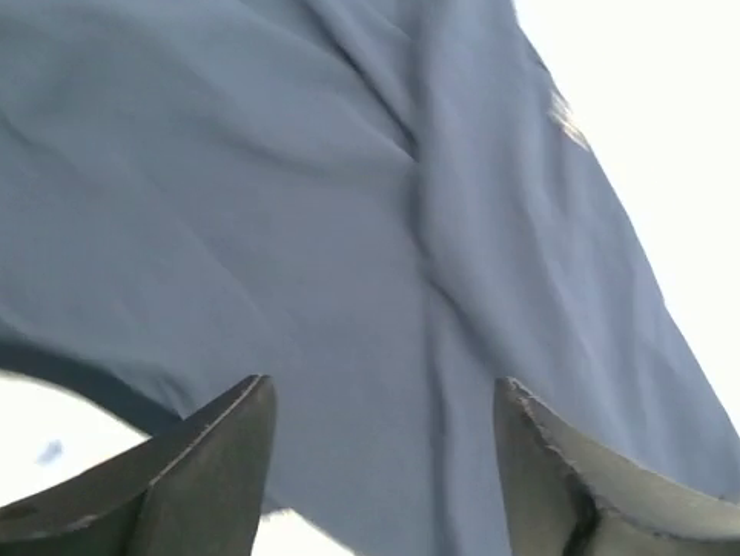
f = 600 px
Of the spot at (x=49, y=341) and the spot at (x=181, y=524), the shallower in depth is the spot at (x=181, y=524).
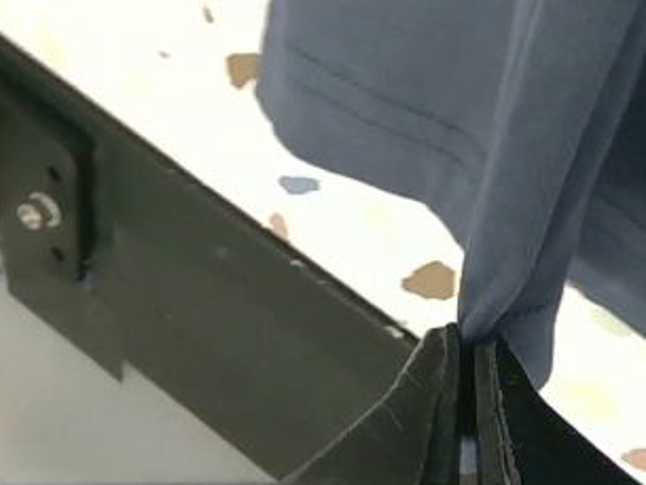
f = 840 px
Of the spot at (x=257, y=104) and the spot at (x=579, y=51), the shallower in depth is the spot at (x=579, y=51).
